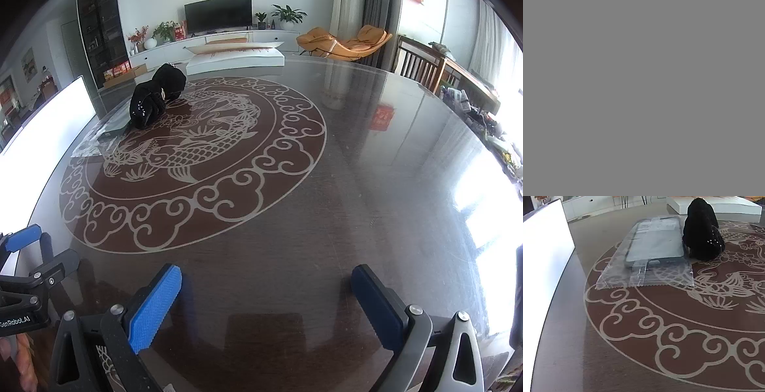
the pale fish-and-cloud medallion seen at column 722, row 330 distance from lens = 14 centimeters.
the white cabinet seen at column 594, row 202 depth value = 252 centimeters.
pixel column 657, row 278 depth estimate = 20 centimeters.
pixel column 698, row 262 distance from viewpoint = 22 centimeters.
pixel column 599, row 228 z-depth = 40 centimeters.
proximity winner pixel column 562, row 337 vs pixel column 543, row 250 = Pixel column 562, row 337.
